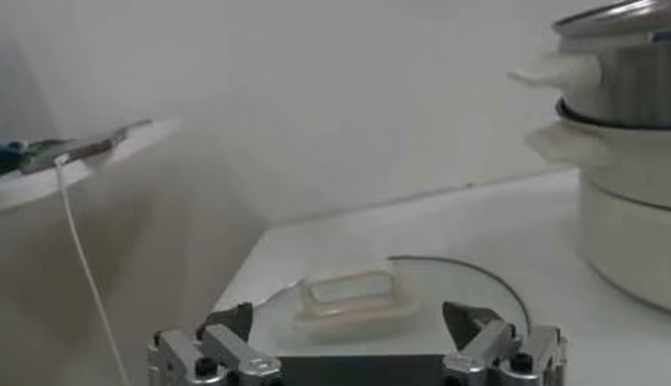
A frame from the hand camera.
camera to the cover handle at (x=356, y=301) distance pls
Report lengths in inches. A rough figure will do. Answer: 16in.
camera to point (x=250, y=73) distance pls
Report lengths in inches. A rough figure will do. Answer: 28in.
camera to point (x=595, y=372) distance pls
Report lengths in inches. A rough figure will do. Answer: 13in.
camera to point (x=558, y=10) distance pls
Report lengths in inches. A rough figure will do. Answer: 25in.
camera to point (x=459, y=10) distance pls
Report lengths in inches. A rough figure will do. Answer: 26in.
